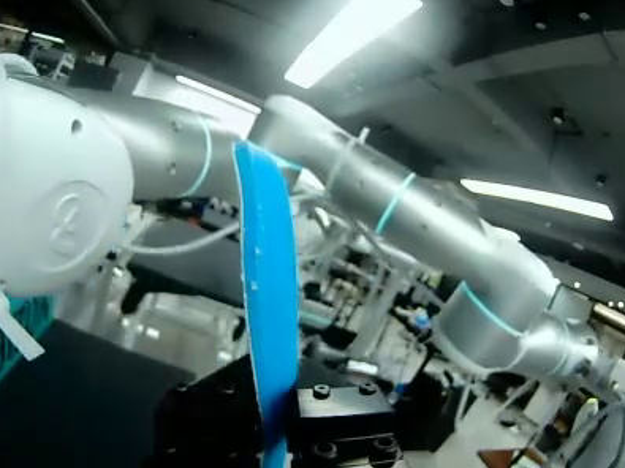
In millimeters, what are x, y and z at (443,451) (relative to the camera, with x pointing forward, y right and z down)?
(2044, 1067, 1653)

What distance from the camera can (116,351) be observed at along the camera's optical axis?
0.659 metres

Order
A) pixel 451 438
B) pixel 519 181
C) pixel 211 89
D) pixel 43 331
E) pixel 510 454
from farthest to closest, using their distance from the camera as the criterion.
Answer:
pixel 211 89 > pixel 519 181 > pixel 451 438 > pixel 510 454 > pixel 43 331

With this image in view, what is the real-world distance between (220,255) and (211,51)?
384.3cm

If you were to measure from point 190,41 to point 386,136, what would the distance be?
3386mm

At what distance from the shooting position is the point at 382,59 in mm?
3127

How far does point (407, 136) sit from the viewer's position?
4.737 m

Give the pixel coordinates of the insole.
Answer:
(263, 291)

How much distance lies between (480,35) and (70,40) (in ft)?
16.773

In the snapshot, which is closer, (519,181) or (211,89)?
(519,181)

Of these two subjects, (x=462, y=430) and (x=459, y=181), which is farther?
(x=459, y=181)

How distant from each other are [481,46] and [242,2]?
2.573m

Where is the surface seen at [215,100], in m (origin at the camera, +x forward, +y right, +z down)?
(4.715, -1.444, -2.073)

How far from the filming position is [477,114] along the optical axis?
3.141 meters

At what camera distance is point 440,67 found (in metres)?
2.588

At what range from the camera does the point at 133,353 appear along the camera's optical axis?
0.693 metres

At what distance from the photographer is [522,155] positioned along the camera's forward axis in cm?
331.2

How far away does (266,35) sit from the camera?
355.5cm
